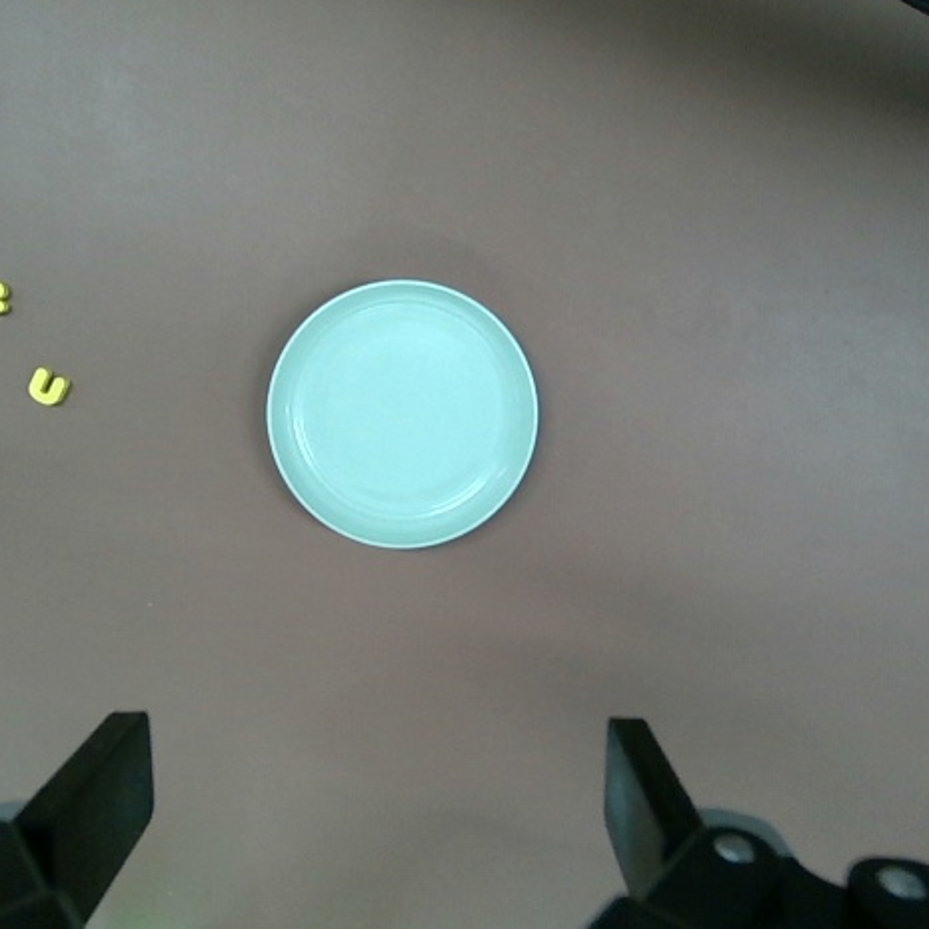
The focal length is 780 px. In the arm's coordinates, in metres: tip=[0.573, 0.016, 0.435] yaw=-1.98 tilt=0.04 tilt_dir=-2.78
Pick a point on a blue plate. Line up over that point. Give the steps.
Blue plate: at (402, 398)
Spot straight below the gripper: (400, 448)
Gap right in the picture ≈ 0.002 m
Gap up in the picture ≈ 0.038 m
Picture right, in the arm's axes = (cos(yaw), sin(yaw)) = (cos(-1.98), sin(-1.98)) = (-0.398, -0.917)
Picture up, in the arm's axes = (-sin(yaw), cos(yaw)) = (0.917, -0.398)
Move = gap right × picture right + gap up × picture up = 0.002 × (-0.398, -0.917) + 0.038 × (0.917, -0.398) = (0.034, -0.017) m
Target = tip + move = (0.573, 0.016) + (0.034, -0.017) = (0.607, -0.001) m
Distance to move = √(0.034² + (-0.017)²) = 0.038 m
Lined up to begin with (within 0.02 m)? 0.038 ≥ 0.02, so no
